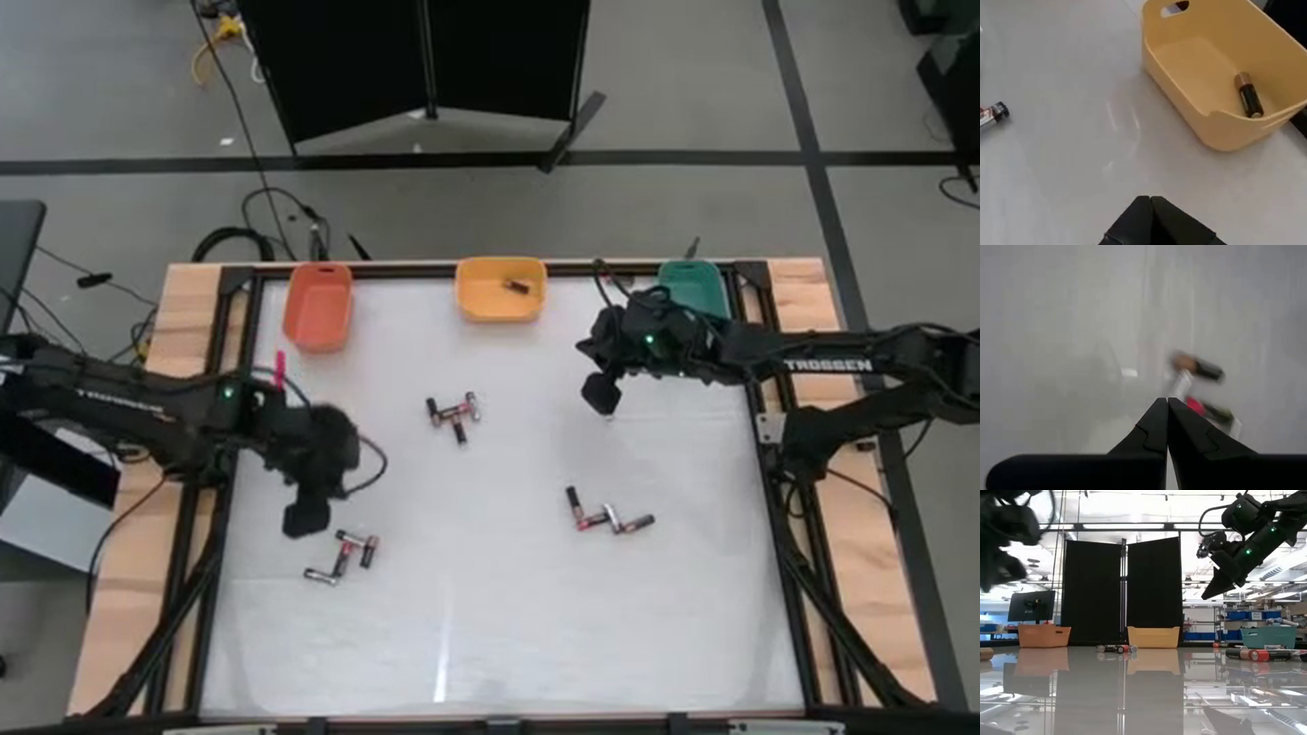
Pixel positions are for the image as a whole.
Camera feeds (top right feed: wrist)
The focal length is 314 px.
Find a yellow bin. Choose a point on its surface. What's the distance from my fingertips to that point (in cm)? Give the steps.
Where the fingertips would meet: pixel (1148, 210), depth ≈ 10.9 cm
Yellow bin: pixel (1231, 60), depth ≈ 31.8 cm
Forward = object depth - fingertip depth = 31.8 - 10.9 = 20.9 cm
Right of the fingertips ≈ 10.4 cm
Down from the fingertips ≈ -11.7 cm
Distance = √(forward² + right² + down²) = √(20.9² + 10.4² + (-11.7)²) = 26.1 cm
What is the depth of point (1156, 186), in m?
0.25
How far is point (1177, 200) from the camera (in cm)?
24.4
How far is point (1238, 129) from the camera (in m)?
0.23
